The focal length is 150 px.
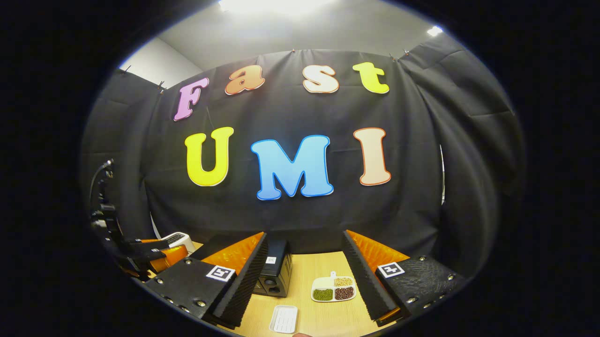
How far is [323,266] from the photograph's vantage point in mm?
520

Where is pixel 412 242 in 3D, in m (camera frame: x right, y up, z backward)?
(0.610, -0.439, -0.557)

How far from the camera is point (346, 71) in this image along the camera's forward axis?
24.03 inches

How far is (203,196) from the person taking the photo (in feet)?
2.036

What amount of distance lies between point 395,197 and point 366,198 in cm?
16.0

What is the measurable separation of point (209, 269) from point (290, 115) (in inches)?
25.77

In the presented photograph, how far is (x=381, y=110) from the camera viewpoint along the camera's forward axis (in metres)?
0.602

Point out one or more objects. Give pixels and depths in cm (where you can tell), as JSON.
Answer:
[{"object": "white rectangular tray", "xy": [284, 319]}, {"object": "oven", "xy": [274, 271], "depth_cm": 32.8}]

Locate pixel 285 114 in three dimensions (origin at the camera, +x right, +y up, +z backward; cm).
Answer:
(-6.7, 28.7, -61.4)

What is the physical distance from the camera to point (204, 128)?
24.04 inches

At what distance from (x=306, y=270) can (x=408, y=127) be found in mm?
899

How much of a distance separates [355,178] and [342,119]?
0.994ft

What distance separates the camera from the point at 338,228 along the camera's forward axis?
625 mm

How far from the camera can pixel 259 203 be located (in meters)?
0.629

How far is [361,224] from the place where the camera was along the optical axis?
0.620 m
